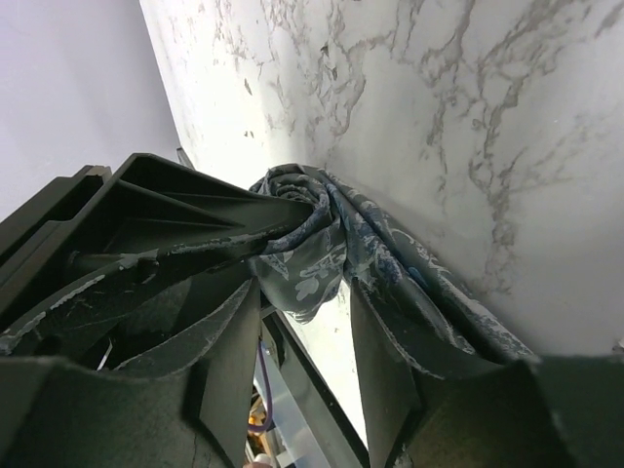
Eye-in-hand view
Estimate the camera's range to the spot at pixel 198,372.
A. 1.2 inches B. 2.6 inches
B
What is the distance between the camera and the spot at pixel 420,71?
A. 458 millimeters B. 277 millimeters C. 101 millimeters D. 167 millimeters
C
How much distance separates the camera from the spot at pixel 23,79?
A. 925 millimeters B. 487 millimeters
B
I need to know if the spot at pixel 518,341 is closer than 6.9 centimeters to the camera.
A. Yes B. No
B
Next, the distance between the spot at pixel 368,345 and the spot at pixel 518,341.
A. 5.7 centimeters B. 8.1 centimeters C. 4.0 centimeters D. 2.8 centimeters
C
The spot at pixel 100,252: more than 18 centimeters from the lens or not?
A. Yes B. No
B
